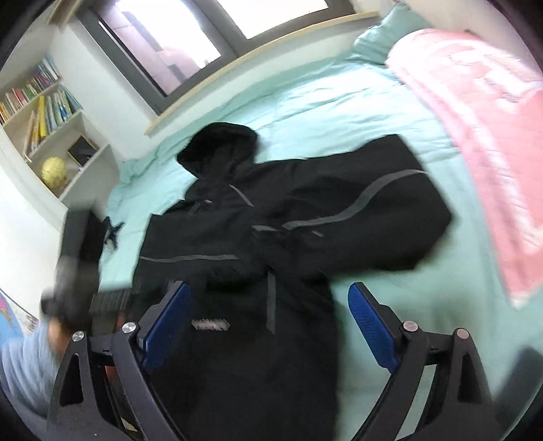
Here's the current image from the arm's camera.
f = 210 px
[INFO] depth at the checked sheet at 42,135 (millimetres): can't see any checked sheet
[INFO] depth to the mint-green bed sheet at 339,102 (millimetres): 493
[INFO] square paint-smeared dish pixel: no square paint-smeared dish in view
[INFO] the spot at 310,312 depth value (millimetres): 206
